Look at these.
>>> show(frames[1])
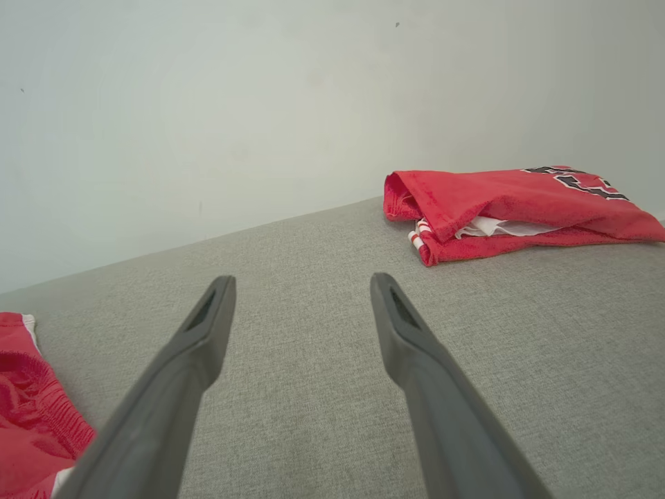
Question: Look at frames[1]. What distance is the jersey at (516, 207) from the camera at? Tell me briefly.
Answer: 0.281 m or so.

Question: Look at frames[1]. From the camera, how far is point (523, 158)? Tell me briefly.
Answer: Point (523, 158) sits about 0.639 m away.

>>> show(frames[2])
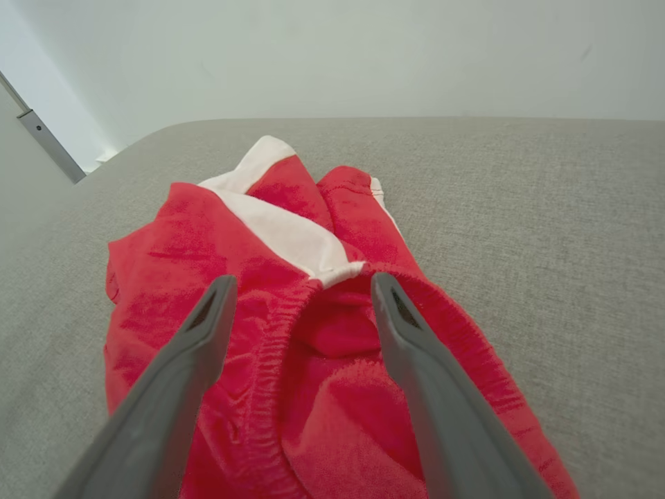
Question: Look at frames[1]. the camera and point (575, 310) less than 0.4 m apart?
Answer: yes

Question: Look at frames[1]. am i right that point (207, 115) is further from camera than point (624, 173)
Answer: no

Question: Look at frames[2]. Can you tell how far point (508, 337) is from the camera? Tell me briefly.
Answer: Its depth is about 0.143 m.

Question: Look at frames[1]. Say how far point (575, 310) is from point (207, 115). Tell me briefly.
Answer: Close to 0.534 m.

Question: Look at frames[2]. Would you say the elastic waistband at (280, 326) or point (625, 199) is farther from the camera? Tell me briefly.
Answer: I think point (625, 199).

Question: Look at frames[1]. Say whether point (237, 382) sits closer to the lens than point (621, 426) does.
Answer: no

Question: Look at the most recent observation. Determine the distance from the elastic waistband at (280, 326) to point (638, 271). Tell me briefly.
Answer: About 0.159 m, straight-line.

